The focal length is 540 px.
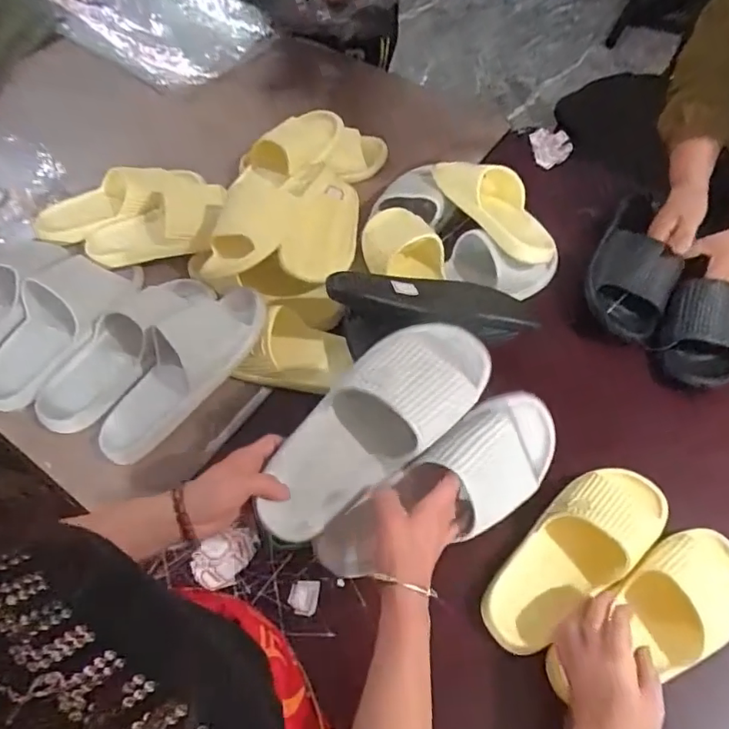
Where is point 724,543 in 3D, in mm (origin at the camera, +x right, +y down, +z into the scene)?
(388, 193, 585)

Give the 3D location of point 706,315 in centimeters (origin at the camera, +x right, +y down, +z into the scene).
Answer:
(44.4, -6.3, 70.6)

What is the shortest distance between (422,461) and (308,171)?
20.87 inches

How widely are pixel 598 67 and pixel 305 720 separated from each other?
2490 millimetres

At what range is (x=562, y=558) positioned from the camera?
0.591m

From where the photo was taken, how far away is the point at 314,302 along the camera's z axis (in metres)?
0.774

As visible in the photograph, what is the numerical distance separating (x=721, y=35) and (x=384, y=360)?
65.7cm

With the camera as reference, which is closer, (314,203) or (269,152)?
(314,203)

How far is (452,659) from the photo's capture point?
55.7 cm

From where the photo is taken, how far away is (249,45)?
4.006 ft

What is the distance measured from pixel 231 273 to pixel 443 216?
1.117ft

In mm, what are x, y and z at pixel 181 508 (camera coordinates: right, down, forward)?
(-155, 122, 458)

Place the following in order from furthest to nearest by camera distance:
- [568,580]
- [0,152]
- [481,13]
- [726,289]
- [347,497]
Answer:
1. [481,13]
2. [0,152]
3. [726,289]
4. [568,580]
5. [347,497]

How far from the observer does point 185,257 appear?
83.2 cm

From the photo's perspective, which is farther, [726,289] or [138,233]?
[138,233]

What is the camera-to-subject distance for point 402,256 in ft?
2.548

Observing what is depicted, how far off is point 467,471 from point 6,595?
0.351 meters

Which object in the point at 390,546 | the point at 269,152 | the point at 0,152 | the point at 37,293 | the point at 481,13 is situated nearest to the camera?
the point at 390,546

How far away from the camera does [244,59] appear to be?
1225mm

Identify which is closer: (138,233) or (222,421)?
(222,421)

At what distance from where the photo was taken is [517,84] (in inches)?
79.82

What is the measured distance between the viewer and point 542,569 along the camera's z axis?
1.924 feet

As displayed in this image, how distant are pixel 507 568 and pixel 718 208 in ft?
2.047
